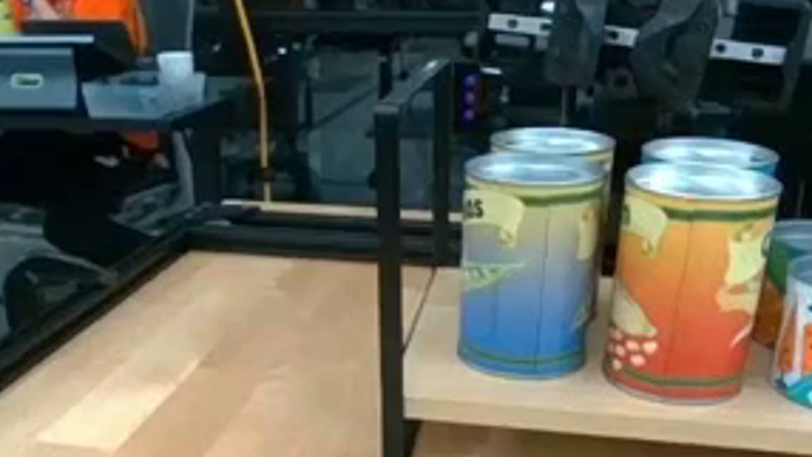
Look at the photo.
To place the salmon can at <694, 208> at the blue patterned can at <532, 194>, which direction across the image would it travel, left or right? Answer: left
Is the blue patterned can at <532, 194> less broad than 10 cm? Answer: yep
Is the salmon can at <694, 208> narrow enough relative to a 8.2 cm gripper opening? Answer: yep
